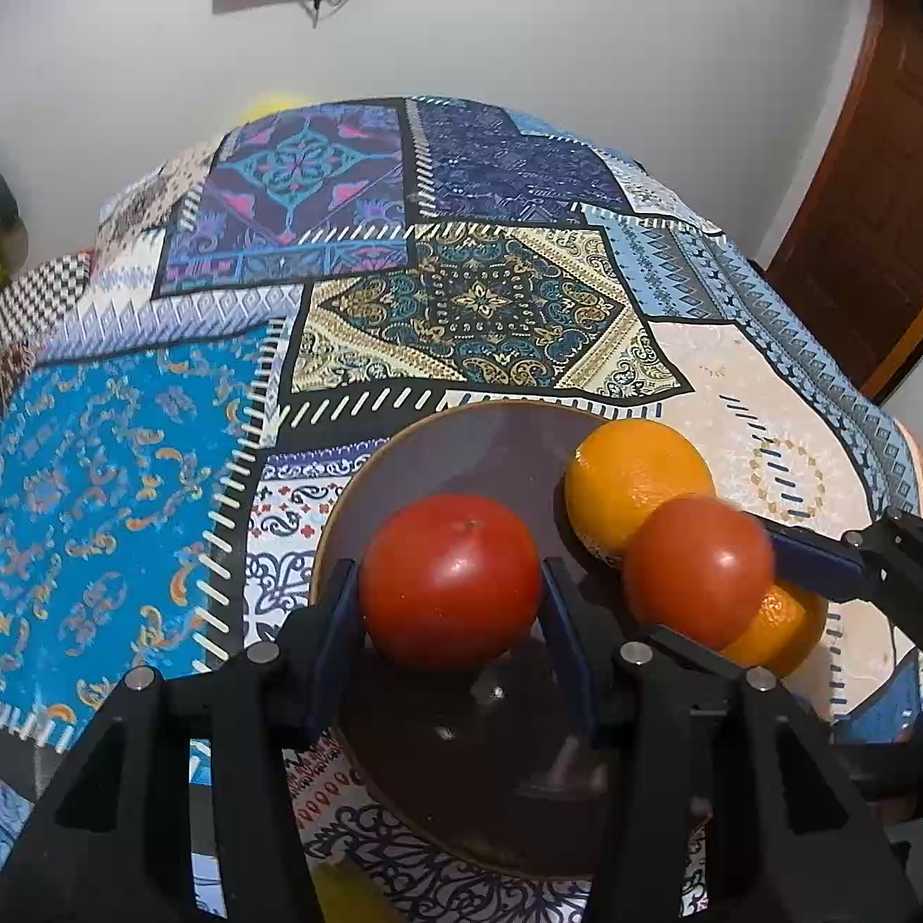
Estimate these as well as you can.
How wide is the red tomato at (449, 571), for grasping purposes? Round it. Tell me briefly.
It measures about 4 cm.
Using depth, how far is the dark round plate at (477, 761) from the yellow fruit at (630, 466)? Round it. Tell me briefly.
Approximately 11 cm.
